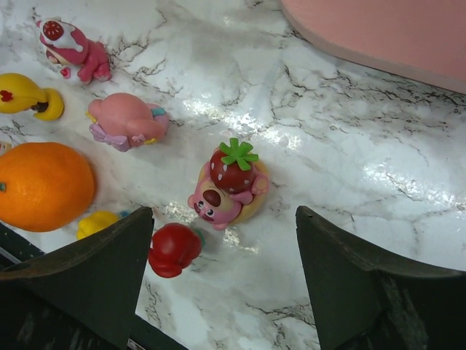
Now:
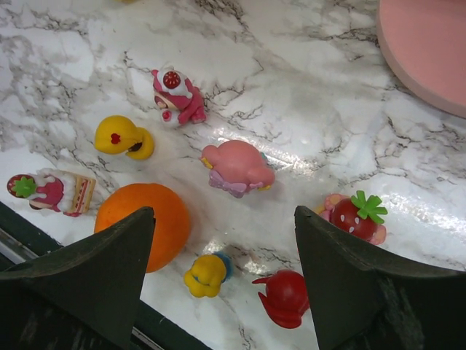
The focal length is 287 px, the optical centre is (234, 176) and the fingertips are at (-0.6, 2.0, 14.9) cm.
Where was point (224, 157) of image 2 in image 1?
[105, 109]
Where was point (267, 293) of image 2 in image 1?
[153, 246]
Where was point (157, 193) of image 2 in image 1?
[51, 151]
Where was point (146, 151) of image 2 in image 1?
[53, 111]
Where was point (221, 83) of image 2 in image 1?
[126, 38]
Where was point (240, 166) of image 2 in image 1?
[120, 118]
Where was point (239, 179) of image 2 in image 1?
[119, 132]
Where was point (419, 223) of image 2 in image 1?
[312, 174]
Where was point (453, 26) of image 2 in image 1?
out of view
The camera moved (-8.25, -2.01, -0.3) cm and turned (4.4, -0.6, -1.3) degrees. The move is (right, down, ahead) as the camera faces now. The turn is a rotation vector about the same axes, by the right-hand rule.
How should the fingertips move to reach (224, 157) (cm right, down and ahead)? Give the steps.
Match in image 1: (105, 109)
Lens distortion: small
Corrected for the turn = (105, 109) rotated by (-4.4, 0.6, 1.3) degrees = (112, 129)
Disparity in x = 112 - 224 = -112 px
Pixels from centre = 112 - 234 = -122 px
Depth = (focal length * move right - pixels from centre * move ahead) / disparity = (287 * (-8.25) - (-122) * (-0.3)) / (-112) = (-2367.75 - 36.6) / (-112) = -2404.35 / (-112) = 21.5 cm
Right of the camera = (x - centre x) * depth / focal length = (224 - 234) * 21.5 / 287 = -0.7 cm
Down from the camera = (y - centre y) * depth / focal length = (157 - 176) * 21.5 / 287 = -1.4 cm
Offset = (right, down, depth) - fingertips = (-0.7, -1.4, 21.5) - (-0.6, 2.0, 14.9) = (-0.1, -3.4, 6.6) cm
Between the fingers? no
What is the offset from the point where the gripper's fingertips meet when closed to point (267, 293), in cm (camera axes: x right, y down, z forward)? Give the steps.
Match in image 1: (153, 246)
Lens distortion: small
Corrected for the turn = (153, 246) rotated by (-4.4, 0.6, 1.3) degrees = (153, 268)
Disparity in x = 153 - 267 = -114 px
Pixels from centre = 153 - 234 = -81 px
Depth = (focal length * move right - pixels from centre * move ahead) / disparity = (287 * (-8.25) - (-81) * (-0.3)) / (-114) = (-2367.75 - 24.3) / (-114) = -2392.05 / (-114) = 21.0 cm
Right of the camera = (x - centre x) * depth / focal length = (267 - 234) * 21.0 / 287 = 2.4 cm
Down from the camera = (y - centre y) * depth / focal length = (293 - 176) * 21.0 / 287 = 8.6 cm
Offset = (right, down, depth) - fingertips = (2.4, 8.6, 21.0) - (-0.6, 2.0, 14.9) = (3.0, 6.6, 6.1) cm
Between the fingers? no
